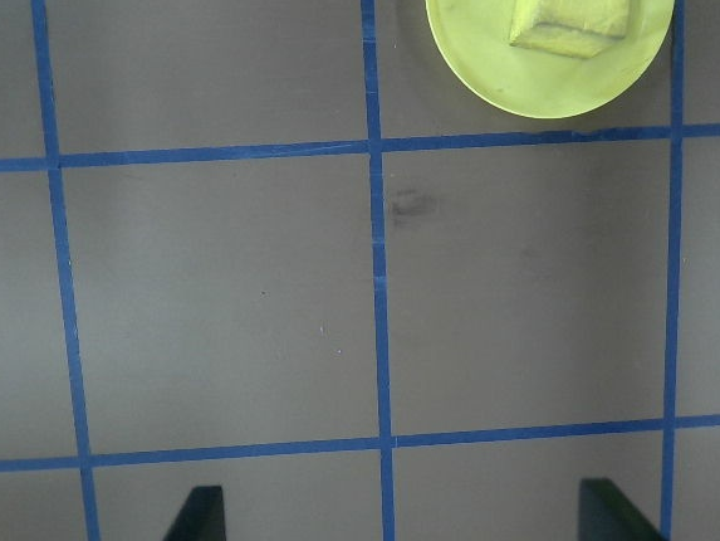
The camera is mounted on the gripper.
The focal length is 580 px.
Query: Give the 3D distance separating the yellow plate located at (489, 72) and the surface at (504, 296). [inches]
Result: 6.8 inches.
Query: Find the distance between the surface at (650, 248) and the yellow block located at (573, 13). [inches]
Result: 7.7 inches.
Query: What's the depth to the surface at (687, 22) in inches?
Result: 17.6 inches.
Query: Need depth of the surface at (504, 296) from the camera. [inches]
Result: 18.4 inches.
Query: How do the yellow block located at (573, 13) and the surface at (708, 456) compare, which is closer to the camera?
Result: The yellow block located at (573, 13).
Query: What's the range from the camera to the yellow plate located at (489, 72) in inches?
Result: 17.2 inches.
